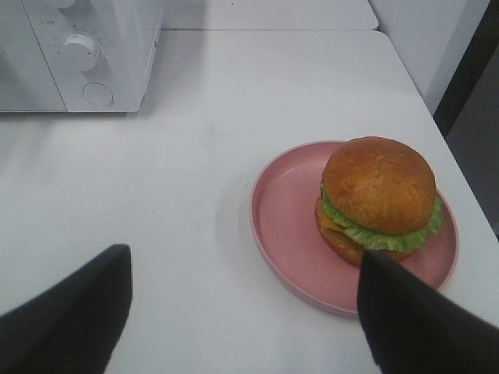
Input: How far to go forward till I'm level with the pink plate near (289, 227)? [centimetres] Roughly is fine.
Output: About 27 cm.
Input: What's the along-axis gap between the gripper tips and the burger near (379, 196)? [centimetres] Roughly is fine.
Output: Roughly 20 cm.
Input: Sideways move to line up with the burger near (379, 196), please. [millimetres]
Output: I'd say 115 mm right.
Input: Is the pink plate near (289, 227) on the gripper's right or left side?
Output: Hmm, right.
